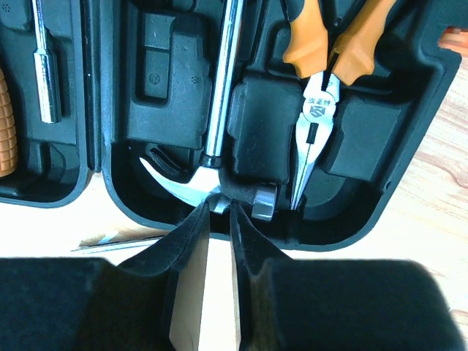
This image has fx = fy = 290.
Input: State whether the fingertips appear to the right or left of the tool case at (137,58) in the image.
Output: right
Input: If the robot picked up the hammer at (210,184) and carried it over to the tool case at (137,58), would it move up or down in the image?
Output: up
Input: Which side of the image would the hammer at (210,184) move toward on its way to the tool case at (137,58), the left or the right?
Output: left
